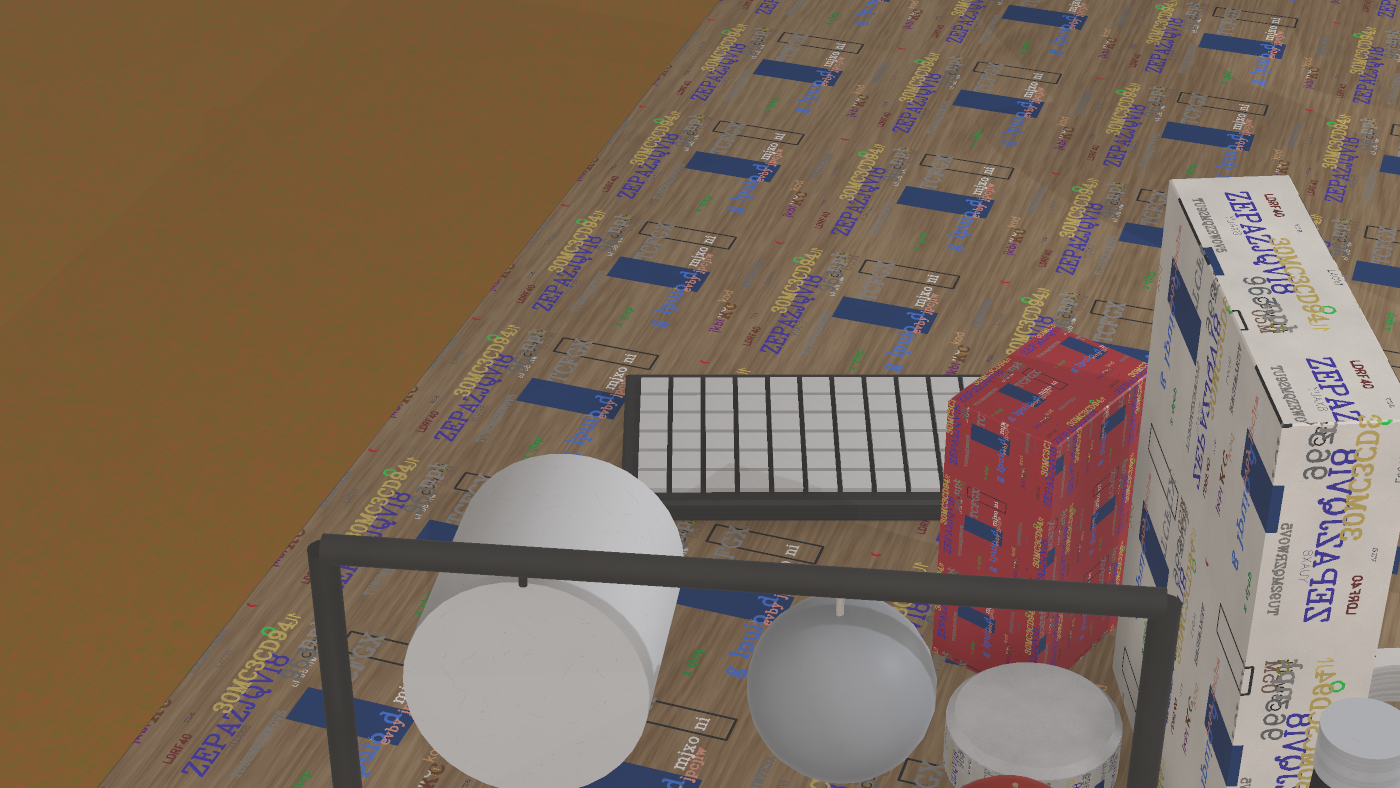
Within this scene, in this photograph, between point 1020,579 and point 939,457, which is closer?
point 1020,579

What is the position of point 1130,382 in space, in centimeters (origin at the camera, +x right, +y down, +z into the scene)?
(21.1, -0.6, 124.5)

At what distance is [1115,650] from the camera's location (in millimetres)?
1300

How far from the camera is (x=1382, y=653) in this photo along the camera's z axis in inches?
50.50

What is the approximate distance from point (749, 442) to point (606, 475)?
1.621ft

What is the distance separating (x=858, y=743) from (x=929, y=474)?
0.568 m

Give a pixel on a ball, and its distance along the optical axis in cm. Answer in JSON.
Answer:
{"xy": [841, 689], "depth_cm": 86.1}

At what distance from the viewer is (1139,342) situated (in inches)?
61.70

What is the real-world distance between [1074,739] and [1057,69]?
78.0cm

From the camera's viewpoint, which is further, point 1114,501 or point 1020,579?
point 1114,501

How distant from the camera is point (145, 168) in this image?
10.114ft

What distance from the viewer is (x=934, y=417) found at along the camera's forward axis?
1.475m

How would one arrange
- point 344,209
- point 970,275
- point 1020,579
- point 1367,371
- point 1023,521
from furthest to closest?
1. point 344,209
2. point 970,275
3. point 1023,521
4. point 1367,371
5. point 1020,579

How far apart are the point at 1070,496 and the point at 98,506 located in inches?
58.94

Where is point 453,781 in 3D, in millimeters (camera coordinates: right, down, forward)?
(-120, 189, 1240)

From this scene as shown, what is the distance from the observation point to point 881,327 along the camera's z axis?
1.582 metres

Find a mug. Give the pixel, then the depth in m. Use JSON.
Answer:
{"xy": [544, 642], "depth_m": 0.892}

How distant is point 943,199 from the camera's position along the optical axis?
171.5cm

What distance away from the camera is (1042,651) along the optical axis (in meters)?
1.273
